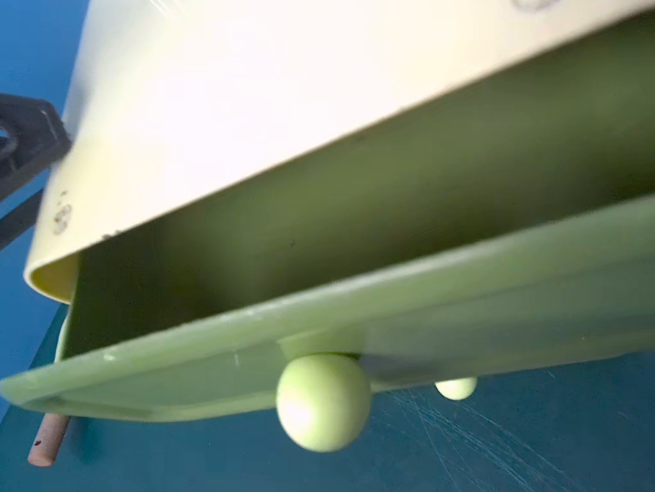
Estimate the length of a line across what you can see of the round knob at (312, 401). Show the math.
Actual size ≈ 2.1 cm
Edge pixels: (277, 400), (370, 405)
Size in pixels = √((370 - 277)² + (405 - 400)²) = 93 px
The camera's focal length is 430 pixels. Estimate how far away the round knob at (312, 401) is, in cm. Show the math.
Depth = focal length · actual size / size in pixels = 430 · 2.1 / 93 = 9.7 cm
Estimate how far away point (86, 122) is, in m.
0.151
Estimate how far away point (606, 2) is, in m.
0.071
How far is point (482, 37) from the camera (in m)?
0.081
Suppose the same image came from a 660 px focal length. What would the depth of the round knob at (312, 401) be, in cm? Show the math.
Depth = focal length · actual size / size in pixels = 660 · 2.1 / 93 = 14.9 cm
